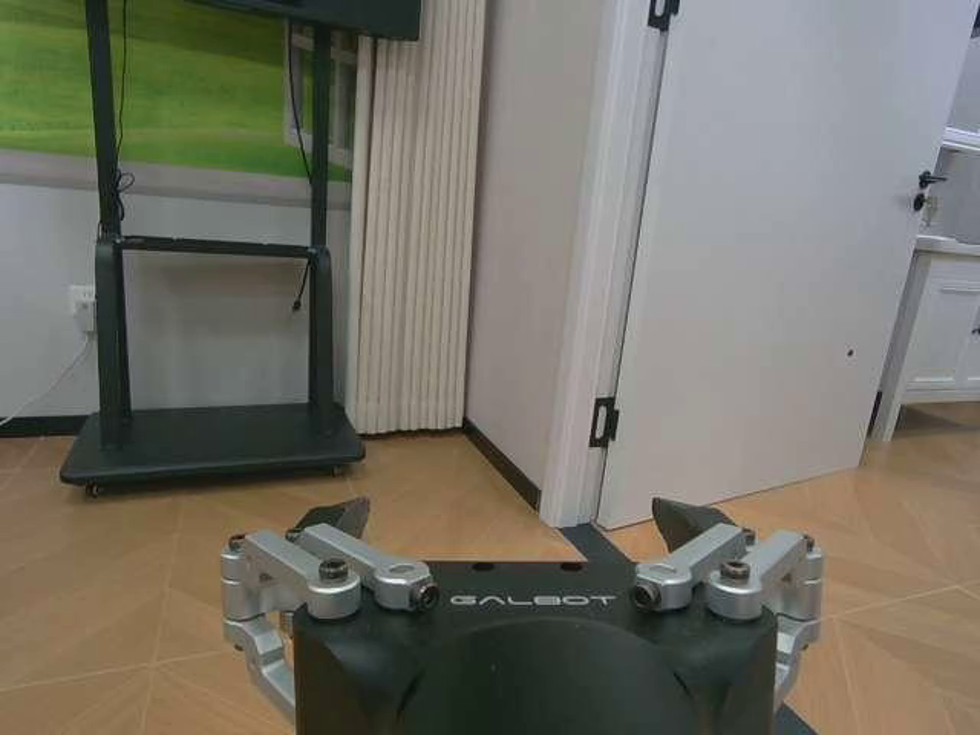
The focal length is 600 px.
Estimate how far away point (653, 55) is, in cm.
121.1
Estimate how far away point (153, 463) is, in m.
1.402
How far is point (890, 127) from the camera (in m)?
1.643
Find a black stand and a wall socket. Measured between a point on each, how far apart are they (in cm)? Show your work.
Black stand: at (124, 444), depth ≈ 147.5 cm
Wall socket: at (80, 294), depth ≈ 161.6 cm
Difference across the image ≈ 44.2 cm
Depth difference = 161.6 - 147.5 = 14.1 cm
Distance = √(difference across the image² + depth difference²) = √(44.2² + 14.1²) = 46.4 cm
